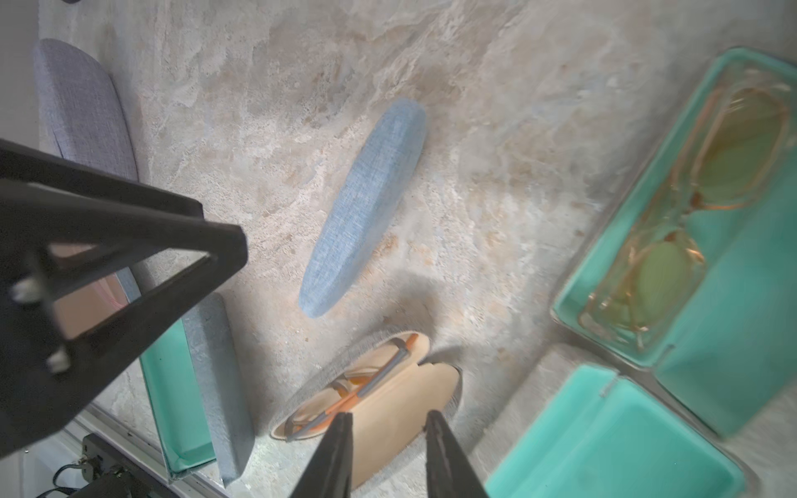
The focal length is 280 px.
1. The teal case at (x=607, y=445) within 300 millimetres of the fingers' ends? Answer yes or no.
Yes.
